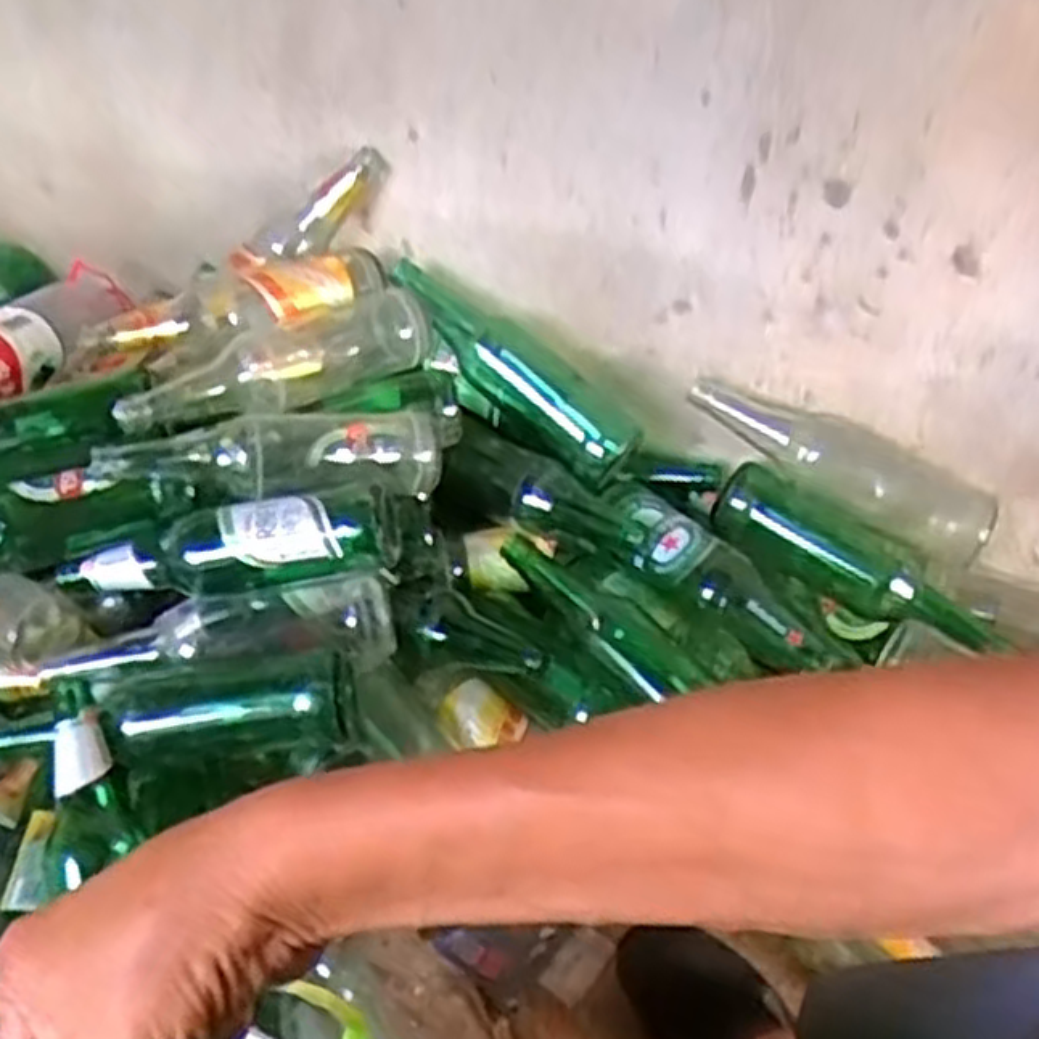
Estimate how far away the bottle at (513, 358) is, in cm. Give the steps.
Edge pixels: (389, 266), (624, 462)
True size ~ 26.8 cm
Apparent size = sqrt((624 - 389)**2 + (462 - 266)**2) = 306 px
Focal length ~ 1100 px
Depth = focal length * true size / apparent size = 1100 * 26.8 / 306 = 96.3 cm
